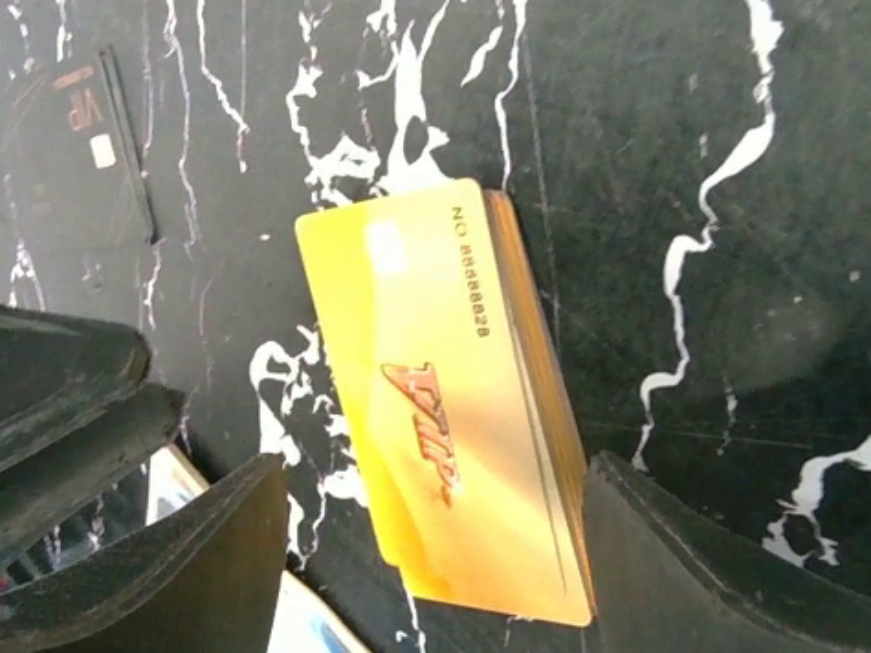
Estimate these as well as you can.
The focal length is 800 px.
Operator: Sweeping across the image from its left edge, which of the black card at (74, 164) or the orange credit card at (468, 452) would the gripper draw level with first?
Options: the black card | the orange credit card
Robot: the black card
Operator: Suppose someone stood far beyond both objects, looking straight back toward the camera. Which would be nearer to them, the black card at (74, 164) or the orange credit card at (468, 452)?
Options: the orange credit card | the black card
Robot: the black card
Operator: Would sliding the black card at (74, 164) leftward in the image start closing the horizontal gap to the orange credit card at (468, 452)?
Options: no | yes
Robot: no
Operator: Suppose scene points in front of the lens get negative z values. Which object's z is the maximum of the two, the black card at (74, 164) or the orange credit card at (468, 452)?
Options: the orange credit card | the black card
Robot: the orange credit card
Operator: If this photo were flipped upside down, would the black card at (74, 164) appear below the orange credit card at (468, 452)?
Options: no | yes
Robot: yes
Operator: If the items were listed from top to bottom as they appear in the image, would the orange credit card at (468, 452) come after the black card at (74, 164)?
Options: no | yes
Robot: yes
